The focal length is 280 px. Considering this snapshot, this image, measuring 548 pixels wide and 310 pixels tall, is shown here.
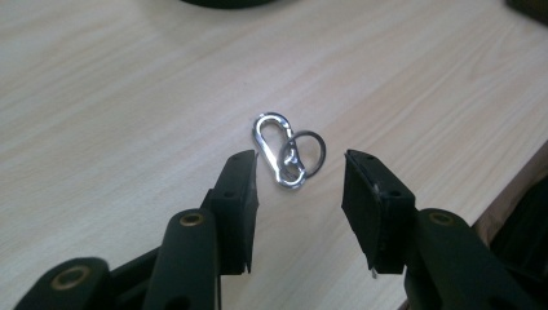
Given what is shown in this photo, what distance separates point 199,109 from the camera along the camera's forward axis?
0.17 m

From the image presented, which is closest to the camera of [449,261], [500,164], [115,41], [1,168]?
[449,261]

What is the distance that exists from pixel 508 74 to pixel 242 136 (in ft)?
0.72

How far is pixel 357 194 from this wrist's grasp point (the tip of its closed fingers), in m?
0.03

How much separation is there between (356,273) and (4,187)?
0.19 meters

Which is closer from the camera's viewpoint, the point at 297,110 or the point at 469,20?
the point at 297,110

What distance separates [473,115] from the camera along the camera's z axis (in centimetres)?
20.4

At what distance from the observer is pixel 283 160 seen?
16.8 cm

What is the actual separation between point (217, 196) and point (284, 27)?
0.16 meters

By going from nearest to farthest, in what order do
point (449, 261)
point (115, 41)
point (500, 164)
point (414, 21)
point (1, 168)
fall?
point (449, 261) → point (1, 168) → point (115, 41) → point (500, 164) → point (414, 21)

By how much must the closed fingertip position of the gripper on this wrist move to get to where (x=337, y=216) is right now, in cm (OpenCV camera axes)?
(2.8, 2.9, 5.3)

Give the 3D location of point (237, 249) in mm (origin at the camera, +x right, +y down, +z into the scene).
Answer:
(-10, 26, 77)

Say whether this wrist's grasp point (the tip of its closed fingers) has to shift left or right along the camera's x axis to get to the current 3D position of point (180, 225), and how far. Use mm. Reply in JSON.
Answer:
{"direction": "left", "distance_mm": 32}

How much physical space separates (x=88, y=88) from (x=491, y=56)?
292 millimetres

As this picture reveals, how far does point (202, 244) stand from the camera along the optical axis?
0.06m

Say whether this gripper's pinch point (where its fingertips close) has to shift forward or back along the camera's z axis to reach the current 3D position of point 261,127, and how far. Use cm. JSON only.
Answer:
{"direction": "forward", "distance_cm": 6.0}

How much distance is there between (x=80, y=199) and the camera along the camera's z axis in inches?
5.70

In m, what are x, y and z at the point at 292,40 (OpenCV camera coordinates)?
(0.013, -0.079, 0.194)

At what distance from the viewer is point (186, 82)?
0.17 meters

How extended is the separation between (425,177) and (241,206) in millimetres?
153

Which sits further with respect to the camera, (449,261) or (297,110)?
(297,110)

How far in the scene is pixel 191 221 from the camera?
7.1 cm

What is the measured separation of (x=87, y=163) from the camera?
15.0 centimetres

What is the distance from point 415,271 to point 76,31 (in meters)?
0.21

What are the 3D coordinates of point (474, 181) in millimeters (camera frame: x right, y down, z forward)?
(136, 18, 189)

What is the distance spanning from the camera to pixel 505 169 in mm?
196
